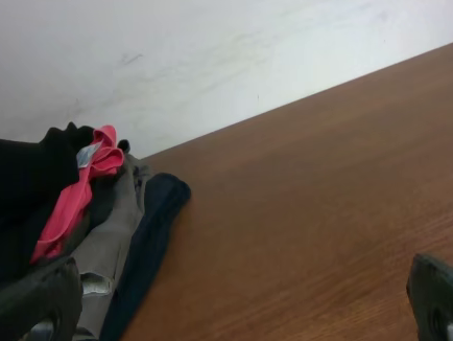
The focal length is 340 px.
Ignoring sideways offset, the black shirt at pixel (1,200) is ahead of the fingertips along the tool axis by 0.163m.
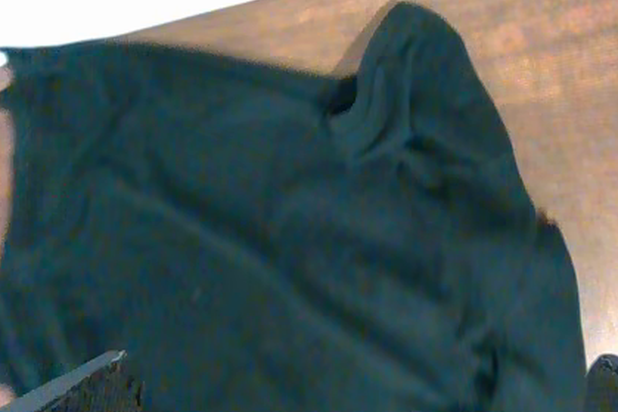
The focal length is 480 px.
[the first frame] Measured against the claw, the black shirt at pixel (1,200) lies left.
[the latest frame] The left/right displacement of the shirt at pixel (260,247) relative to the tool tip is 0.093m left.
